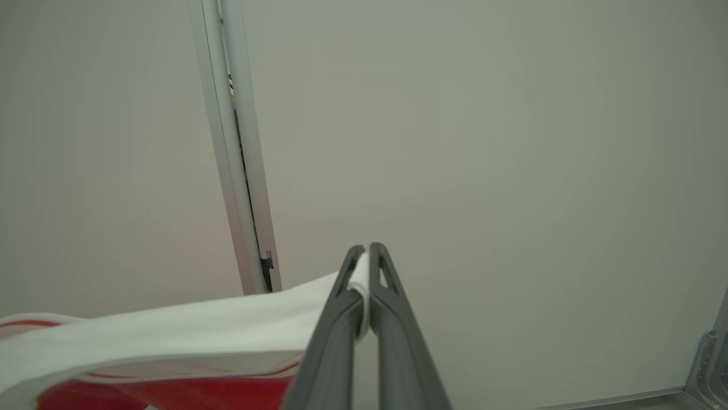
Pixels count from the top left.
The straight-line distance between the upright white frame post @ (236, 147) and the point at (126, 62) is 7.3 inches.
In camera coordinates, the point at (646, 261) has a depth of 19.0 inches.
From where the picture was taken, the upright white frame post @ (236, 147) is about 16.6 inches away.
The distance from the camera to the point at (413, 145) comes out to 16.6 inches.
